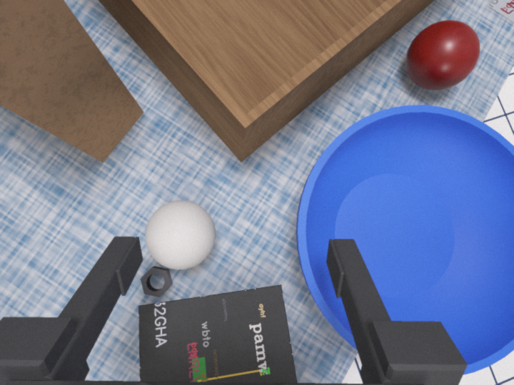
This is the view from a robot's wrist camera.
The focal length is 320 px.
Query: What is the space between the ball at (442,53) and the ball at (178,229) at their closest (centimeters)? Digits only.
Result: 16
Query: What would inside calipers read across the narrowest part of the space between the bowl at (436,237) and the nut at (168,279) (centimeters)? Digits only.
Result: 8
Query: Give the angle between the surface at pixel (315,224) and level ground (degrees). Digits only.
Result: 43
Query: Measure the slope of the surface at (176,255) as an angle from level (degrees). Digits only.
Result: 35
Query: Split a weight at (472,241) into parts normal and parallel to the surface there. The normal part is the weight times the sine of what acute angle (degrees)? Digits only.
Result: 55
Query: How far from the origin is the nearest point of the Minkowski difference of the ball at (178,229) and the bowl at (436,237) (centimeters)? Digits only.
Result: 5
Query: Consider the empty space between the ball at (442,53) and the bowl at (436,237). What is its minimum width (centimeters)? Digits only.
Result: 3
